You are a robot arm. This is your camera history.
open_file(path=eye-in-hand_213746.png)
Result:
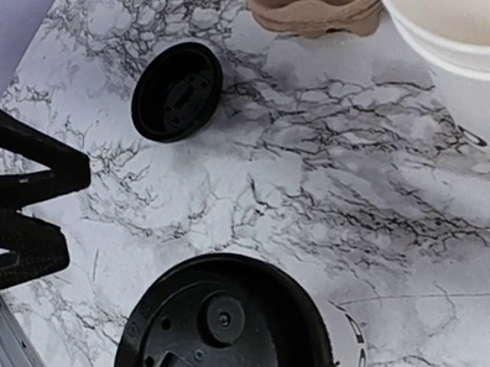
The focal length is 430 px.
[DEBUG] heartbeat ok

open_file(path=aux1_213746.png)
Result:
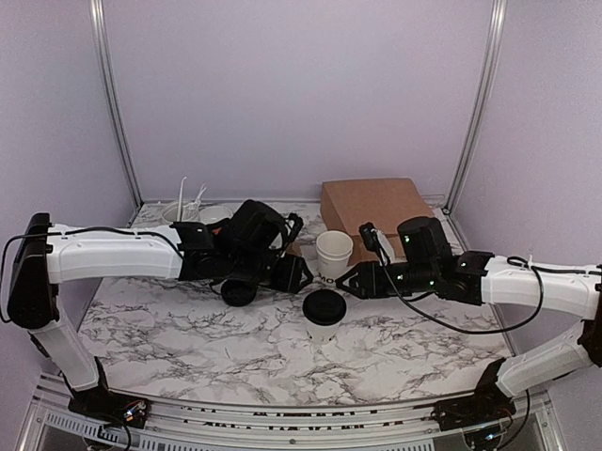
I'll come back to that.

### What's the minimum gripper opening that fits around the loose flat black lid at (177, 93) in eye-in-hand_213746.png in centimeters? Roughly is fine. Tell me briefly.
Just about 9 centimeters.

